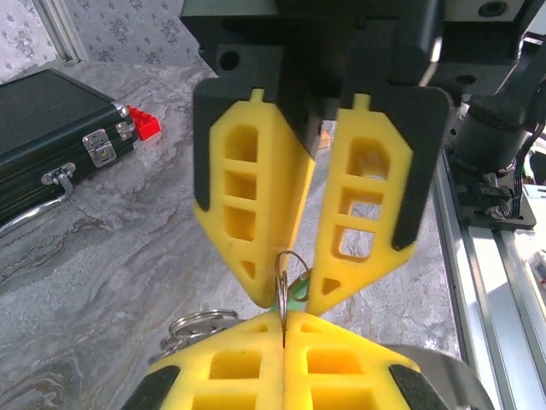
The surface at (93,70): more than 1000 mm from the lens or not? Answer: no
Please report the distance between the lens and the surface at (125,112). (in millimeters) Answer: approx. 390 mm
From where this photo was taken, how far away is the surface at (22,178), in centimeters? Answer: approx. 33.5 cm
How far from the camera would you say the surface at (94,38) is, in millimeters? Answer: approx. 723 mm
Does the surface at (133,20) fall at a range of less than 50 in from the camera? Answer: yes
